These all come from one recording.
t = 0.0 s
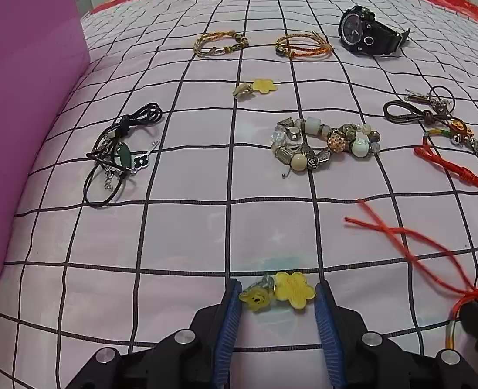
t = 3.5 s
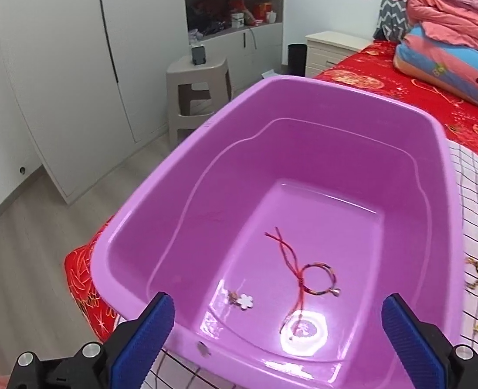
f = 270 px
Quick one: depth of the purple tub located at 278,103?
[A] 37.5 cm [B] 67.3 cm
A
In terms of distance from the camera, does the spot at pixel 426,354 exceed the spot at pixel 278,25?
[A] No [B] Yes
A
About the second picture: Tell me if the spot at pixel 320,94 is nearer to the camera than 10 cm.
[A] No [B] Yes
A
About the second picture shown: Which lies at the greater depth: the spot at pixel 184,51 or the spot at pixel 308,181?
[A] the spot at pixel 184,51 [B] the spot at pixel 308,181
A
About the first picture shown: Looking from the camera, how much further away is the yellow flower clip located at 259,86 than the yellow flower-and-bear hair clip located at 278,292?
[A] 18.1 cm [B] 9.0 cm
B
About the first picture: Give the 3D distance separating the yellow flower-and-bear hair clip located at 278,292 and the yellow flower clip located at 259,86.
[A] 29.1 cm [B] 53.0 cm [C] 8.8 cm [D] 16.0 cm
D
